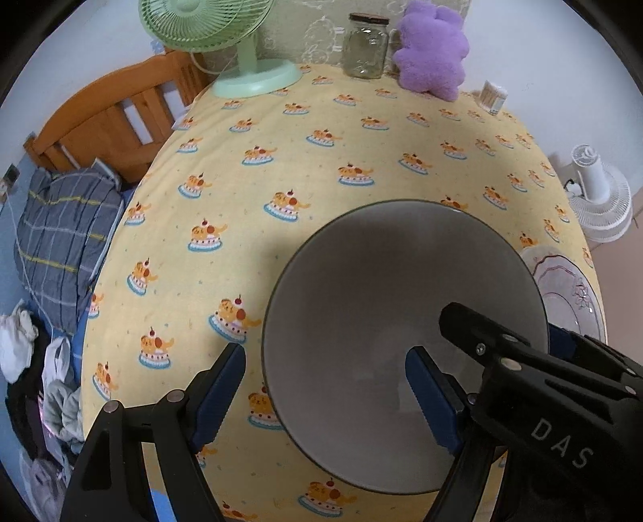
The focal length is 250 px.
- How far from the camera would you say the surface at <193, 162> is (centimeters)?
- about 25.0 cm
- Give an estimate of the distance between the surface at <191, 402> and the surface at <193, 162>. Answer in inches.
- about 11.2 in
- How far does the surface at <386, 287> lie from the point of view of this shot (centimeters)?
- about 13.2 cm
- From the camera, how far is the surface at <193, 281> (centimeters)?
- about 19.6 cm
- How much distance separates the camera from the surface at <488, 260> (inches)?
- about 4.1 in
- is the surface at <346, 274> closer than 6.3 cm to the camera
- nope
